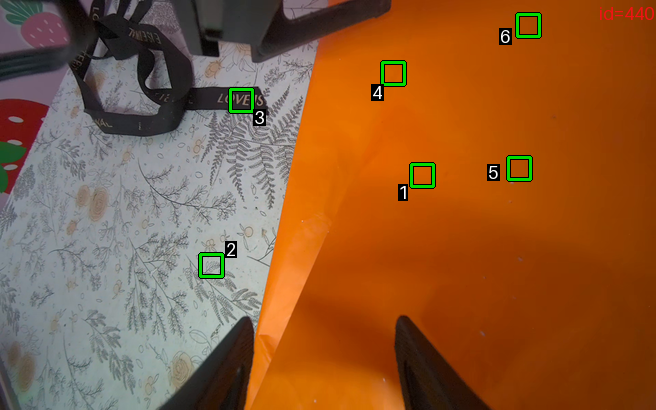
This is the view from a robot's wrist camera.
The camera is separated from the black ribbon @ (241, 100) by 22 cm.
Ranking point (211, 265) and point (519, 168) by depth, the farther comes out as point (211, 265).
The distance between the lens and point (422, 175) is 12 cm.
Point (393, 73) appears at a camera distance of 13 cm.
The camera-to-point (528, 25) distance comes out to 11 cm.
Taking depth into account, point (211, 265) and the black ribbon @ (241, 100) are 15 cm apart.
